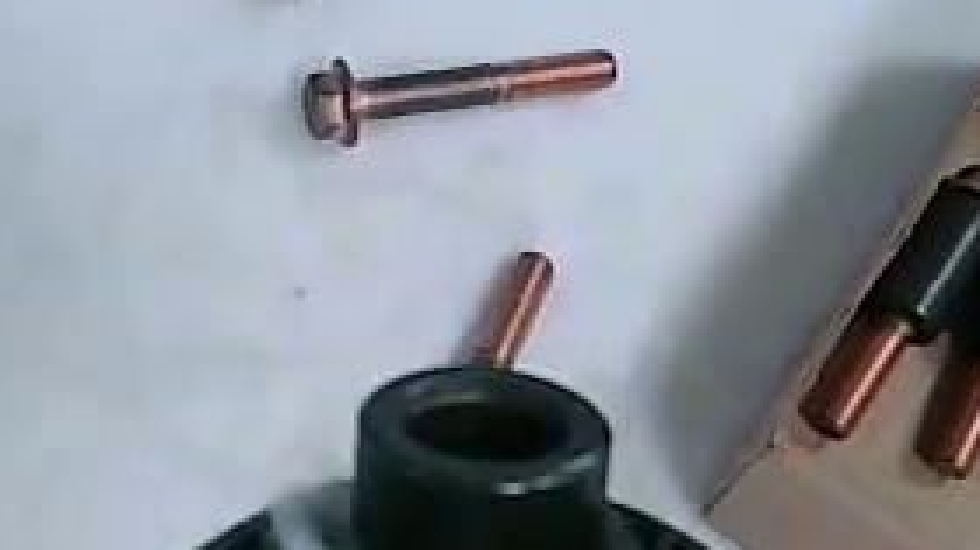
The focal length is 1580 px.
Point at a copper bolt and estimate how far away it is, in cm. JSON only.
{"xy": [344, 103], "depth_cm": 34.9}
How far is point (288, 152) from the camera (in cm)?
35.7
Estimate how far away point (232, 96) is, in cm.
36.0
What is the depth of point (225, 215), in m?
0.35
